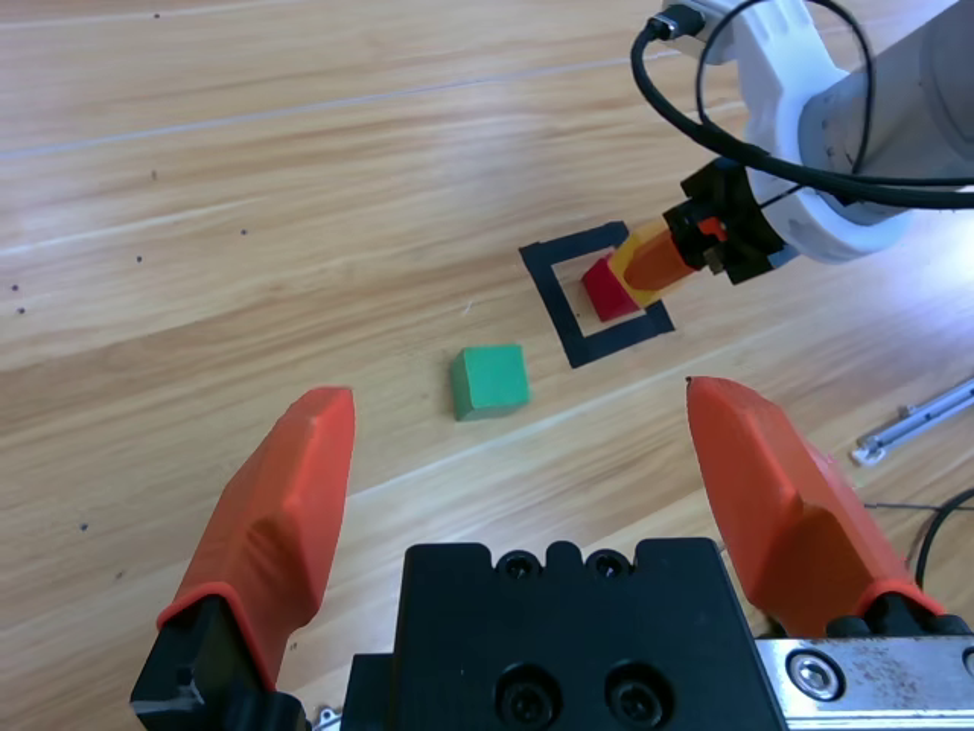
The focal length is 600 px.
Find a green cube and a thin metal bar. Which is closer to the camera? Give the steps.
Green cube: pixel (490, 383), depth ≈ 38.3 cm
Thin metal bar: pixel (912, 424), depth ≈ 51.0 cm
Depths: 38.3 < 51.0
Answer: green cube
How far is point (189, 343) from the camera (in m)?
0.379
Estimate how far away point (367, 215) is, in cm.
43.9
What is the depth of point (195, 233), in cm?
40.0
